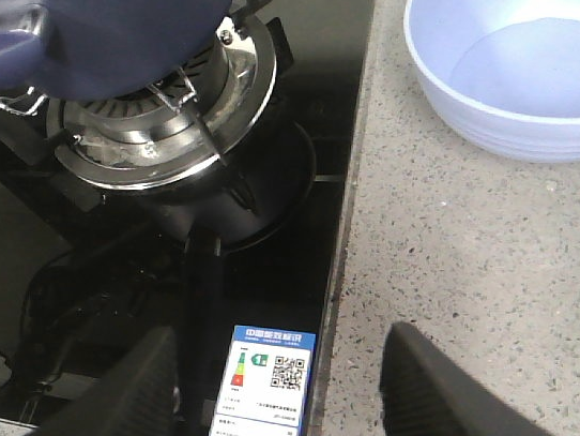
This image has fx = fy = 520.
Q1. What distance separates pixel x=515, y=81 from pixel x=490, y=20?
[A] 2.5 cm
[B] 4.2 cm
[C] 6.9 cm
A1. [B]

Q2. So how far away from us is pixel x=490, y=20 in this picture?
[A] 3.9 cm
[B] 7.9 cm
[C] 32.7 cm
[D] 16.1 cm
A2. [C]

Q3. From the camera's point of view, which is nearer: pixel x=268, y=2 or pixel x=542, y=17?
[A] pixel x=268, y=2
[B] pixel x=542, y=17
A3. [B]

Q4. From this vantage point, how far off is pixel x=482, y=430?
[A] 7.4 cm
[B] 4.5 cm
[C] 2.7 cm
A4. [A]

Q5. Calculate the distance from pixel x=483, y=38 to pixel x=482, y=430.
[A] 16.0 cm
[B] 115.4 cm
[C] 59.7 cm
[D] 30.9 cm
A5. [D]

Q6. Estimate depth: pixel x=5, y=425.
[A] 14.7 cm
[B] 29.4 cm
A6. [B]

